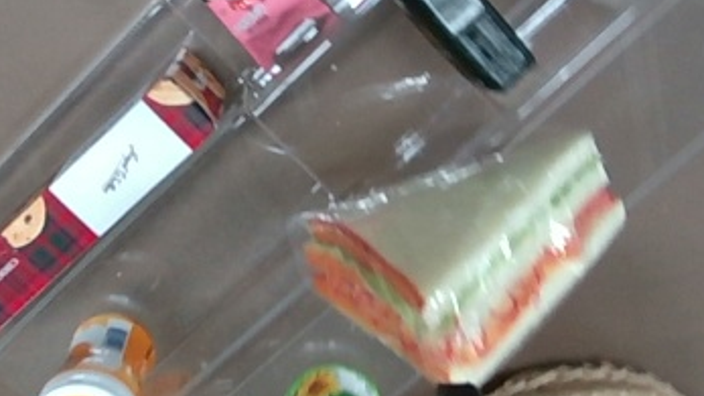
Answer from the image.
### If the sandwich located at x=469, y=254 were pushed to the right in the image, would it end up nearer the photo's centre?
no

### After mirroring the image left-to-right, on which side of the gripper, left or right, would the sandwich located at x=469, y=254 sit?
left

